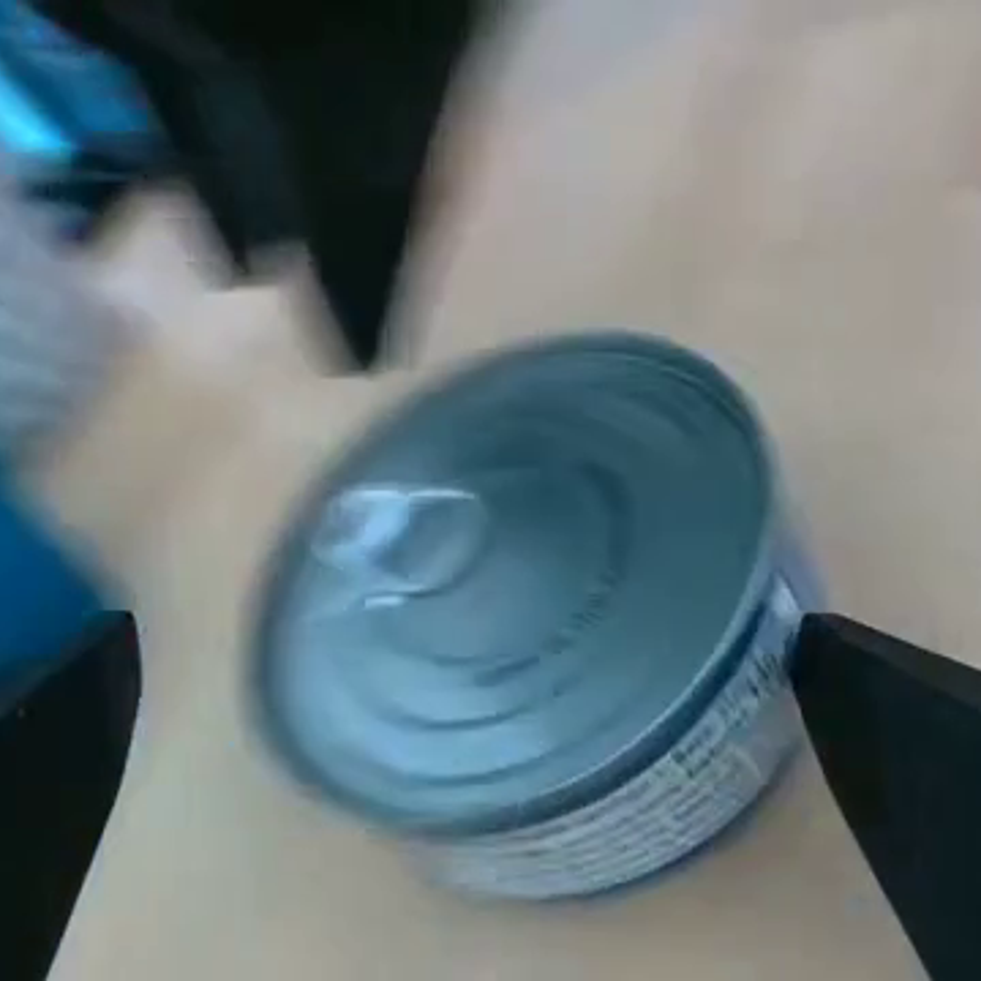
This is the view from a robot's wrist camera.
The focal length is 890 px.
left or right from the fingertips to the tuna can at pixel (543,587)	Right
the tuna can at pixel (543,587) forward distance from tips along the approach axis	1.4 cm
